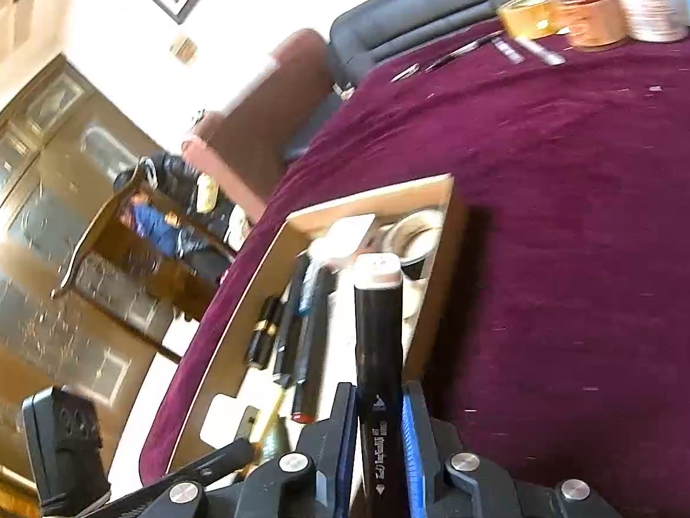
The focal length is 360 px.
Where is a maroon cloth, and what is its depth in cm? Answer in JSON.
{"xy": [654, 325], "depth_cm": 14.9}
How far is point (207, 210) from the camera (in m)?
1.82
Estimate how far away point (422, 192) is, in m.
0.28
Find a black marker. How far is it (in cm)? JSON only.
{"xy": [377, 275], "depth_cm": 10.2}
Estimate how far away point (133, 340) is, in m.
2.54
